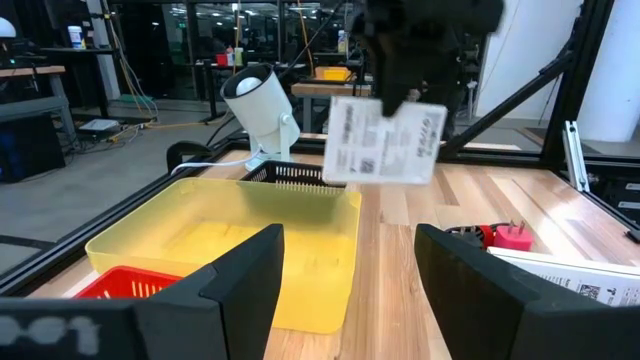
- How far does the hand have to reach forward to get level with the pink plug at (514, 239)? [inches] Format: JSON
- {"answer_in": 9.4}
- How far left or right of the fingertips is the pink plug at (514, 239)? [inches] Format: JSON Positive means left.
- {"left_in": -8.5}
